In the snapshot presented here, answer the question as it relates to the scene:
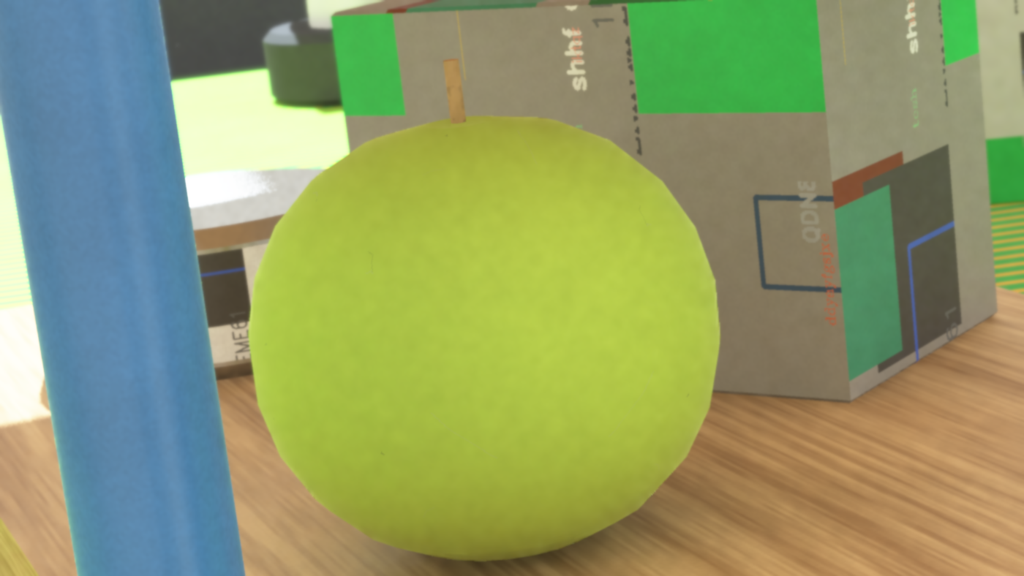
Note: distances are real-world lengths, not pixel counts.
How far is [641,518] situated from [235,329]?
5.92 inches

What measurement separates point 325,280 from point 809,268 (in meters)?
0.123

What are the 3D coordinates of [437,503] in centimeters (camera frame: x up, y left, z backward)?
(-3.3, 1.1, -34.5)

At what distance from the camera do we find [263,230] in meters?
0.505

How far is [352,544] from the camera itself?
38.8 centimetres

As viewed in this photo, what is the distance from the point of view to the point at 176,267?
0.267 metres

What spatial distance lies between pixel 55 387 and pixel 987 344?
24.8 cm

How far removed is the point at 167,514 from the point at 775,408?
0.630 ft

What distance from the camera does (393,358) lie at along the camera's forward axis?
0.338 metres

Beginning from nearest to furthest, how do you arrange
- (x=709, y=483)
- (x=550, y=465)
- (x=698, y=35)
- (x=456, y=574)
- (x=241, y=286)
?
(x=550, y=465)
(x=456, y=574)
(x=709, y=483)
(x=698, y=35)
(x=241, y=286)

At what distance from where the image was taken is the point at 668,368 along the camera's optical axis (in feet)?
1.143

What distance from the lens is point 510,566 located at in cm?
36.8

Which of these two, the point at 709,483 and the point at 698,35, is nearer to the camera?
the point at 709,483

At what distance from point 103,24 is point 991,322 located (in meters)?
0.272

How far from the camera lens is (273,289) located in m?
0.355

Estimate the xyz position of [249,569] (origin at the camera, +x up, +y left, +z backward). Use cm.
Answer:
(-4.8, 4.4, -38.2)

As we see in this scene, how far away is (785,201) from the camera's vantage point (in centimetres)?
43.2

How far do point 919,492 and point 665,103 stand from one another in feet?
0.334

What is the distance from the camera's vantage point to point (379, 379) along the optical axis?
339 mm

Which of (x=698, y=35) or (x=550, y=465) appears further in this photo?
(x=698, y=35)

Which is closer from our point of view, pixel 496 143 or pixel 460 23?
pixel 496 143

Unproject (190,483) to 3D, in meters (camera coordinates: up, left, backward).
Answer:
(-0.023, 0.039, -0.271)

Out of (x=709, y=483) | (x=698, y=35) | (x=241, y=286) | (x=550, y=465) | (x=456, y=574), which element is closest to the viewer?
(x=550, y=465)
